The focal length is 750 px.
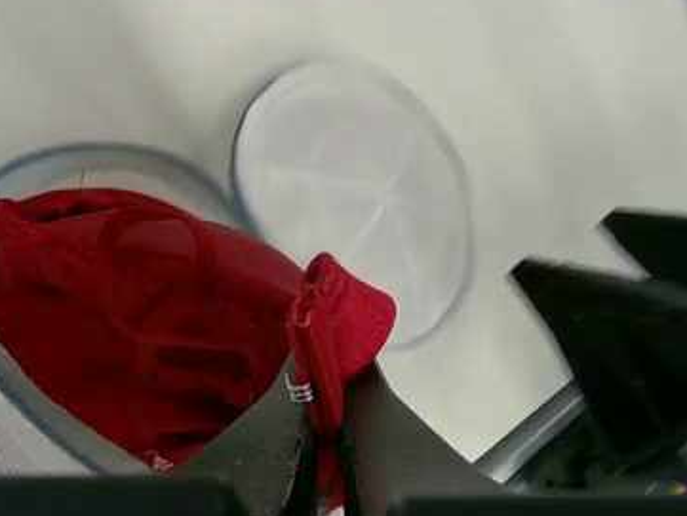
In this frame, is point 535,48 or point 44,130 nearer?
point 44,130

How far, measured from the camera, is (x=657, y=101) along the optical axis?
0.547m

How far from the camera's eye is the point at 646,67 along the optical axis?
544 mm

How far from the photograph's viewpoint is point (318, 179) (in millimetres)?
409

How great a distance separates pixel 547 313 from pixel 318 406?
18.6 centimetres

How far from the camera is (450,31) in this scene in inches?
18.10

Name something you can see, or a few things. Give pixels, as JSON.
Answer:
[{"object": "bra", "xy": [136, 337]}]

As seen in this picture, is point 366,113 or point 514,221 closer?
point 366,113

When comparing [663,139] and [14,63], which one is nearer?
[14,63]

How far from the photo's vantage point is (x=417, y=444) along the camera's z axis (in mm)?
90

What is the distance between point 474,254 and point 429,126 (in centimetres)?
8.2

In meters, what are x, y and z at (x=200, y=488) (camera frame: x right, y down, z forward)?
(-0.007, 0.011, 0.036)

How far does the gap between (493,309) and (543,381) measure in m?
0.060

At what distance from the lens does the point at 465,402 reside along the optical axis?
0.445 meters

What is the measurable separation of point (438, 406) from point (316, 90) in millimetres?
194

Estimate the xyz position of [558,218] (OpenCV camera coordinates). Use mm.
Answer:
(141, -26, 492)

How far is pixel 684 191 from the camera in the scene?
555 mm

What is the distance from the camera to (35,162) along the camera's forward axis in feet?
1.100
